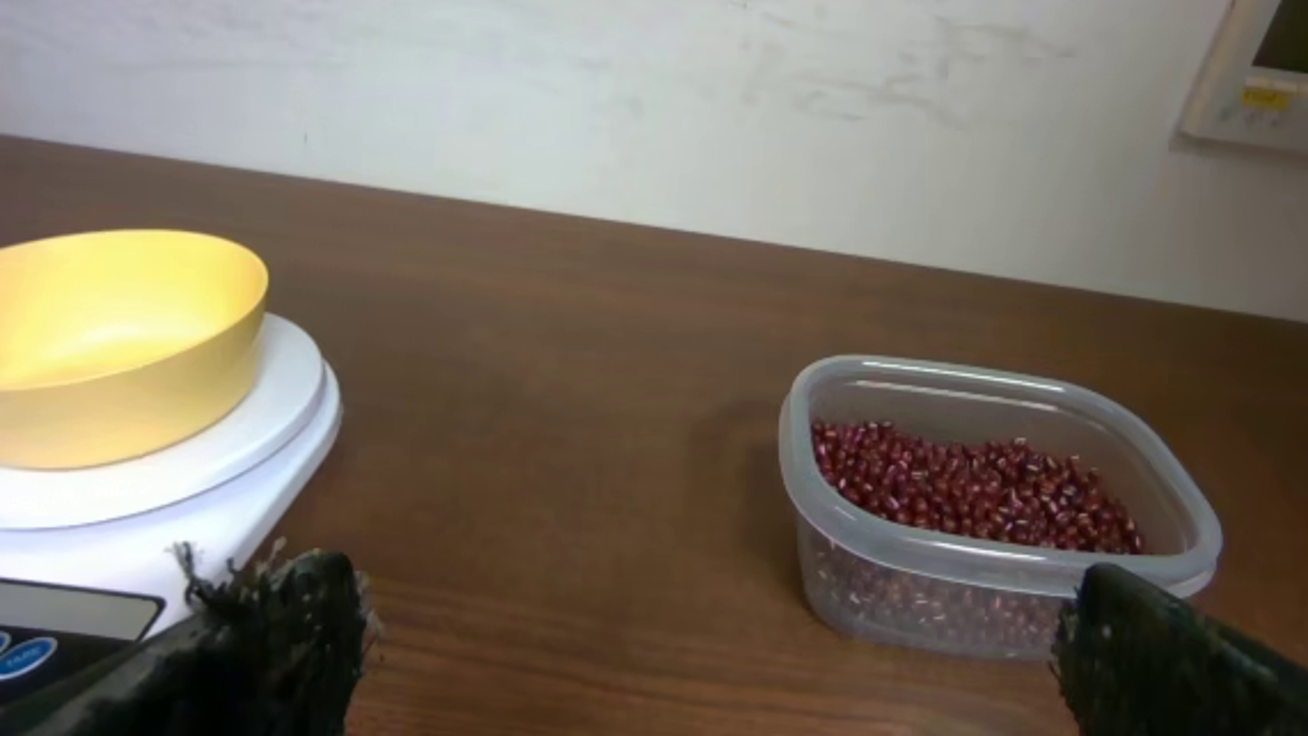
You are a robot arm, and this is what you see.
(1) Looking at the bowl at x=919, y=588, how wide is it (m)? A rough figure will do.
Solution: 0.15 metres.
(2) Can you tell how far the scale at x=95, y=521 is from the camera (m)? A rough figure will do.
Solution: 0.26 metres.
